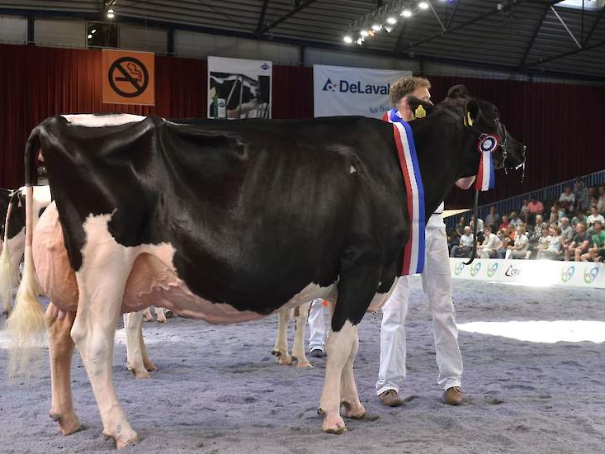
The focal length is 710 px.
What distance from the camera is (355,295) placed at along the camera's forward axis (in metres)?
3.62

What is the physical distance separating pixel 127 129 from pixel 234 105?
19531 millimetres

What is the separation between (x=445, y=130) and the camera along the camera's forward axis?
4121mm

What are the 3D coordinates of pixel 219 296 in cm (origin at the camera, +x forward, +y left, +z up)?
(341, 40, -34)

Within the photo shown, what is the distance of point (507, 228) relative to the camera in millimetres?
20592

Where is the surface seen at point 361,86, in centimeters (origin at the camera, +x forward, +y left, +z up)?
(2292, -189, 454)

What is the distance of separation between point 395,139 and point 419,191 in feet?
1.06

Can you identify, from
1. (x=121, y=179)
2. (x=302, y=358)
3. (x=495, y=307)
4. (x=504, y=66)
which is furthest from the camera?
(x=504, y=66)

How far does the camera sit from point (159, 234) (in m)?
3.34

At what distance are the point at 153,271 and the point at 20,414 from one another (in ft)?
4.28

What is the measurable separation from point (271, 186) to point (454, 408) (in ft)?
5.86

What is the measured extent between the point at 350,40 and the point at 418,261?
1958 cm

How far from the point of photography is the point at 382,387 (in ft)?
14.3

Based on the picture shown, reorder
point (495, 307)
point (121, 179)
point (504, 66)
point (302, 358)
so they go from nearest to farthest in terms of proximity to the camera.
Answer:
point (121, 179) → point (302, 358) → point (495, 307) → point (504, 66)

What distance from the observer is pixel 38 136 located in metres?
3.40

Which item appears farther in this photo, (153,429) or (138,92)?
(138,92)

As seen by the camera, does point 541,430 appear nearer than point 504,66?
Yes

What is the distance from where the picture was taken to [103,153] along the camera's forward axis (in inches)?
131

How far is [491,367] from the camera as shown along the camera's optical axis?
5.62 m

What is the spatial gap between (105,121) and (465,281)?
1487 cm

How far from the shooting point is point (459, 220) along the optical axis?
25.7 meters

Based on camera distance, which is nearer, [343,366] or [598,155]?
[343,366]

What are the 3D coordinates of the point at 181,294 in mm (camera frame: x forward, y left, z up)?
(3427, 584, -326)
